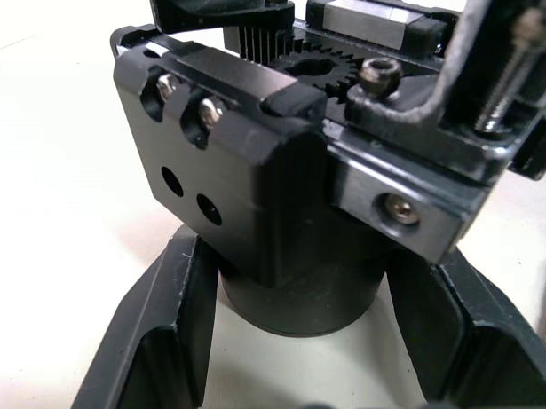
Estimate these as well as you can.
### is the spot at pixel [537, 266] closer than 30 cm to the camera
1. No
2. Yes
2

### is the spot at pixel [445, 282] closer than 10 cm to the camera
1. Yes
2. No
1

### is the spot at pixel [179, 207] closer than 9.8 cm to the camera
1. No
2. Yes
2

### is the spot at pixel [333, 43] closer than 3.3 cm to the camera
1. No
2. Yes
1

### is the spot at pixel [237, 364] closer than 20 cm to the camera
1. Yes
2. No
1

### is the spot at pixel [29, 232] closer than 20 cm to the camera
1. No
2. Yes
2

